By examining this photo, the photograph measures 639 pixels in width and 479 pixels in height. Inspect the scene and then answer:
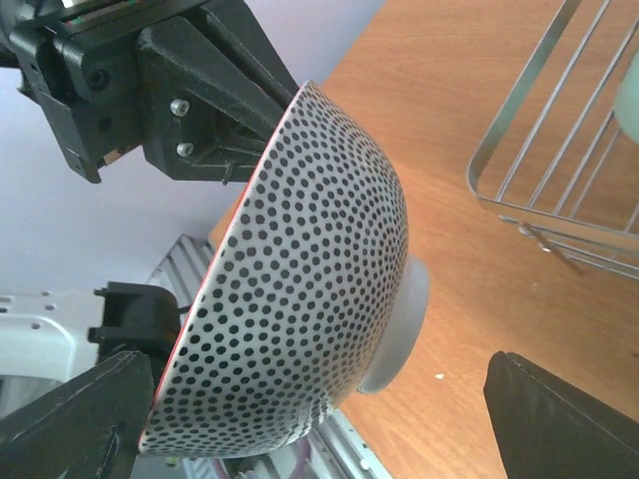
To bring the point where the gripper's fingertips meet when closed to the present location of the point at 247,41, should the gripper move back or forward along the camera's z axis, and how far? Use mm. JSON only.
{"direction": "forward", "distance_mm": 52}

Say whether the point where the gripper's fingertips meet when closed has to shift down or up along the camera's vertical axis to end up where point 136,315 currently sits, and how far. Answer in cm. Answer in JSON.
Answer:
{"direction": "down", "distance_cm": 3.2}

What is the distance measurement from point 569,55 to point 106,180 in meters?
0.579

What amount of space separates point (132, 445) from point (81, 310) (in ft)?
0.870

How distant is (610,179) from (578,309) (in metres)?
0.098

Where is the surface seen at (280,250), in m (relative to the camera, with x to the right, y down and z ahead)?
(-0.007, 0.003, 0.073)

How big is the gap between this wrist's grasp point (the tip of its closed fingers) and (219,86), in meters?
0.101

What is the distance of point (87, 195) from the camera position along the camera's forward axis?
564 mm

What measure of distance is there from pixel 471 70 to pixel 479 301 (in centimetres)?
26.0

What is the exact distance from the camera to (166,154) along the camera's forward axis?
0.166 metres

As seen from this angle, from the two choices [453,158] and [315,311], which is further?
[453,158]

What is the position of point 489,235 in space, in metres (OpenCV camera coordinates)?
(0.136, -0.001, 0.308)

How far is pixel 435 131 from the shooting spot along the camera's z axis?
40.2cm

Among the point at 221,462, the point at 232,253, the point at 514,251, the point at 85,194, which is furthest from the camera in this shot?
the point at 85,194

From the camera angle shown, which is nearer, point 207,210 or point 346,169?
point 346,169

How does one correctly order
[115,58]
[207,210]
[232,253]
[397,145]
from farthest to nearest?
[207,210], [397,145], [115,58], [232,253]

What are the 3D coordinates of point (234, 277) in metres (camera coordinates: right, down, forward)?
(-0.015, 0.007, 0.069)

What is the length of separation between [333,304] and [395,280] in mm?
24

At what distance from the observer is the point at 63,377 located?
0.300m

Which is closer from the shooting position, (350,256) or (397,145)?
(350,256)

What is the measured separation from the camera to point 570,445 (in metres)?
0.065

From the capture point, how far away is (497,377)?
9.0cm

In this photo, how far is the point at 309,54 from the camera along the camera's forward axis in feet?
2.111

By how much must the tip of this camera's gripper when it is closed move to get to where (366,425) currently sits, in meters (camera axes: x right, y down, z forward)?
(0.038, 0.110, 0.203)

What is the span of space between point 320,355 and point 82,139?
0.124 meters

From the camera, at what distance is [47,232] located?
55.9 cm

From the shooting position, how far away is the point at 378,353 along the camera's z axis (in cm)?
10.4
